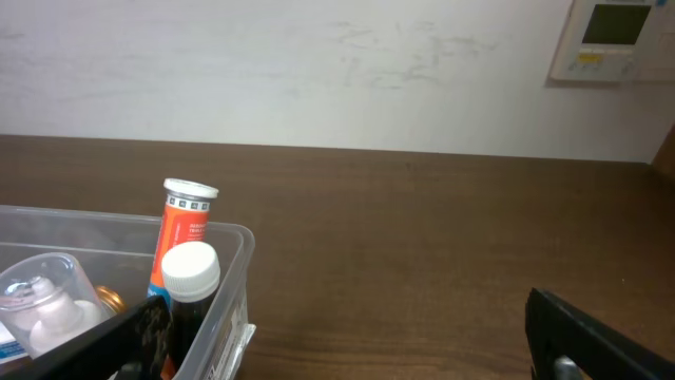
gripper lateral delta to the container seen at <109, 241>	17.1 cm left
the white bottle cap seen at <191, 267> L-R distance from jaws	7.9 cm left
the container seen at <109, 241> distance along gripper axis	14.3 cm
end effector approach distance the white bottle cap seen at <191, 267>	8.1 cm
